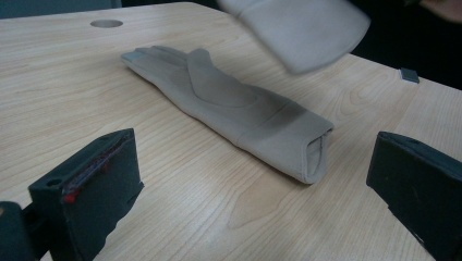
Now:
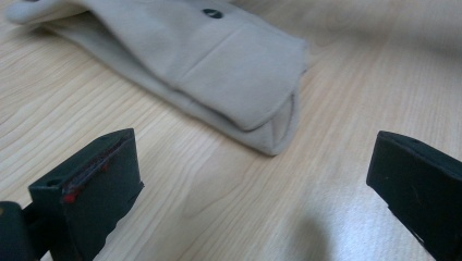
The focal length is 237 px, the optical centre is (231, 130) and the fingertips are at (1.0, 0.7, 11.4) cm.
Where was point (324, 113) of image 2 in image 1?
[347, 166]
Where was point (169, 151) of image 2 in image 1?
[218, 175]
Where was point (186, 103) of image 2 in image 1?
[238, 136]
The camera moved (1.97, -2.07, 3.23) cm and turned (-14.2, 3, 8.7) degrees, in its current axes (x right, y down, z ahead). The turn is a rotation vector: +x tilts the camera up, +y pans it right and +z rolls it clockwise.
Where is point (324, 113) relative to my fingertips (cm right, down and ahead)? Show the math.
In image 1: (347, 166)
Lens distortion: small
Corrected for the turn = (347, 166) rotated by (14.2, -3, -8.7) degrees = (332, 90)
Shift in y = 90 - 113 = -23 px
Pixels from centre = 90 - 130 = -40 px
Depth = (focal length * move down - pixels from centre * move ahead) / shift = (237 * (-2.07) - (-40) * 3.23) / (-23) = (-490.59 - (-129.2)) / (-23) = -361.39 / (-23) = 15.7 cm
Right of the camera = (x - centre x) * depth / focal length = (324 - 231) * 15.7 / 237 = 6.2 cm
Down from the camera = (y - centre y) * depth / focal length = (113 - 130) * 15.7 / 237 = -1.1 cm
From the fingertips = (right, down, depth) - fingertips = (6.2, -1.1, 15.7) - (1.0, 0.7, 11.4) = (5.2, -1.8, 4.3) cm
Would closing now pinch that exact spot? no
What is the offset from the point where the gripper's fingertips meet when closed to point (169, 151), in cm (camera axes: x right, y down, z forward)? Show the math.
In image 1: (218, 175)
Lens distortion: small
Corrected for the turn = (218, 175) rotated by (14.2, -3, -8.7) degrees = (208, 118)
Shift in x = 208 - 169 = 39 px
Pixels from centre = 208 - 231 = -23 px
Depth = (focal length * move right - pixels from centre * move ahead) / shift = (237 * 1.97 - (-23) * 3.23) / 39 = (466.89 - (-74.29)) / 39 = 541.18 / 39 = 13.9 cm
Right of the camera = (x - centre x) * depth / focal length = (169 - 231) * 13.9 / 237 = -3.6 cm
Down from the camera = (y - centre y) * depth / focal length = (151 - 130) * 13.9 / 237 = 1.2 cm
From the fingertips = (right, down, depth) - fingertips = (-3.6, 1.2, 13.9) - (1.0, 0.7, 11.4) = (-4.6, 0.5, 2.5) cm
Would closing now pinch that exact spot? no
